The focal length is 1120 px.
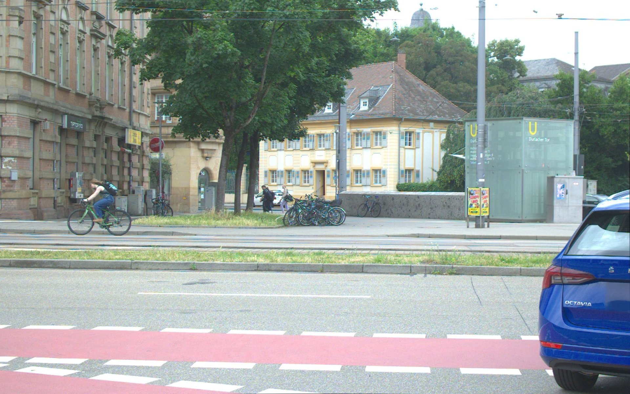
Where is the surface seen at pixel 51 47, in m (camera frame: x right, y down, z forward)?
(-9.28, -5.13, 39.82)

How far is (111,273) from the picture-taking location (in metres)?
17.0

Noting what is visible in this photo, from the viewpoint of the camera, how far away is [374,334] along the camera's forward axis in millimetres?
10974

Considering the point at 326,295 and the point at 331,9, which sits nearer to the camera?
the point at 326,295

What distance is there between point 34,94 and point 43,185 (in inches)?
148

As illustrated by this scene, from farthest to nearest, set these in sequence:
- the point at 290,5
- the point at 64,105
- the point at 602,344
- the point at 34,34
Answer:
the point at 64,105 → the point at 34,34 → the point at 290,5 → the point at 602,344

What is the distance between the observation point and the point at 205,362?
30.2 feet

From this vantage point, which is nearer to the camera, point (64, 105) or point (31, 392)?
point (31, 392)

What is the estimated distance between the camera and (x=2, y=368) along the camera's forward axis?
896cm

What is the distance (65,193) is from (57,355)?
32589mm

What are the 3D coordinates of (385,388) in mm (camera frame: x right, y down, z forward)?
(527, 1417, 8187)

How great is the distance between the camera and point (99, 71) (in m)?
47.4

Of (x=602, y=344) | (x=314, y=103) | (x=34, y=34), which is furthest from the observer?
(x=314, y=103)

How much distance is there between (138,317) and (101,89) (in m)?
36.6

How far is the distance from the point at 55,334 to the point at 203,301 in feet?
9.69

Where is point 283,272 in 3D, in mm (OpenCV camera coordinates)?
(-457, 1193, 17080)

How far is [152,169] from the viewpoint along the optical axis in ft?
191

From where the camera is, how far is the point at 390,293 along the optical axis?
47.1ft

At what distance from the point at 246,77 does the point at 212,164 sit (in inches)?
1280

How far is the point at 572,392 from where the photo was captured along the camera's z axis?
7.72 metres

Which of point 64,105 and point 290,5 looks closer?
point 290,5

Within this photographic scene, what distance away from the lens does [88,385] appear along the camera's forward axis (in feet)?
27.0

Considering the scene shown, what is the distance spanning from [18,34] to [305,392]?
30919mm
